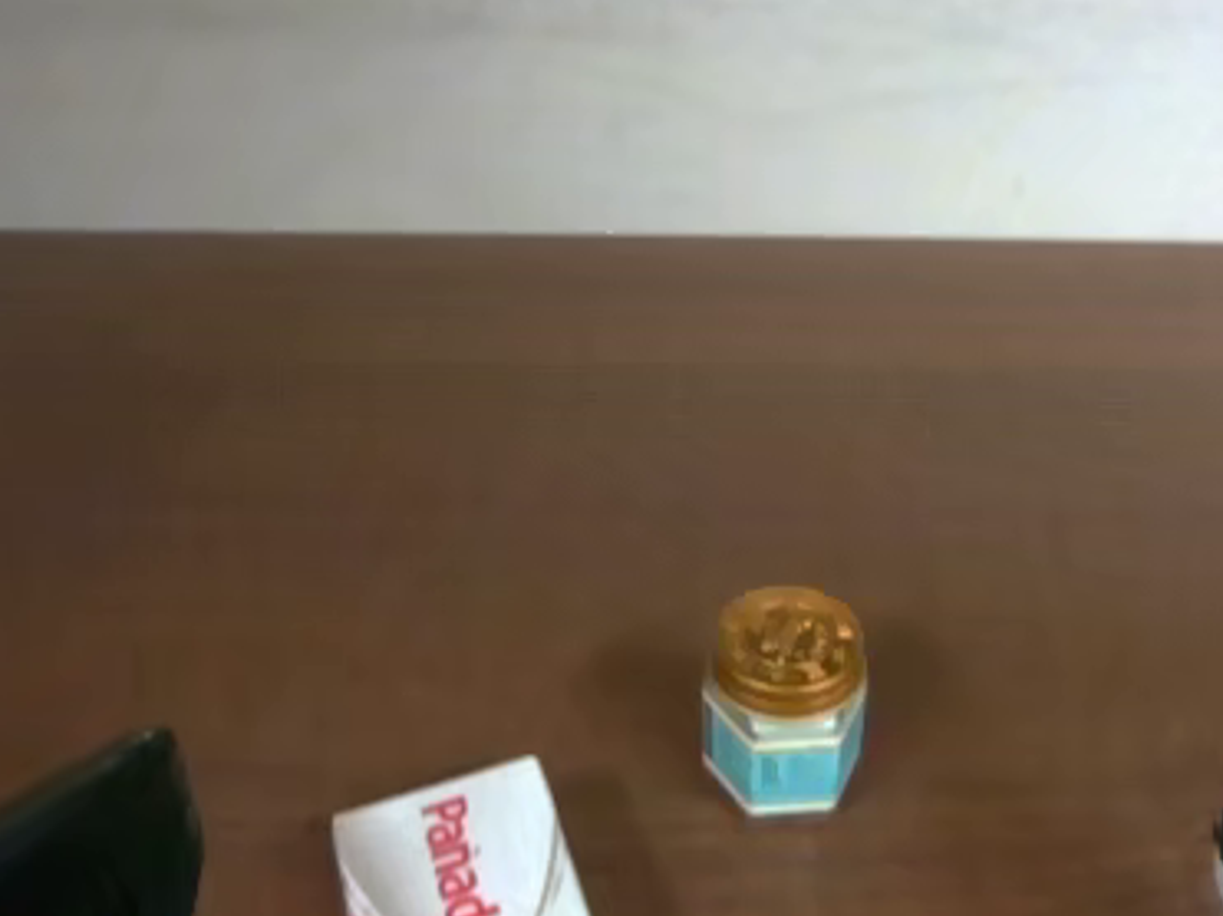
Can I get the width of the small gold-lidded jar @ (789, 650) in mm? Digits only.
41
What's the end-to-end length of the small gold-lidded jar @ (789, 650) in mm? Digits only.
58
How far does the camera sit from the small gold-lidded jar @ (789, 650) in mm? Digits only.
268
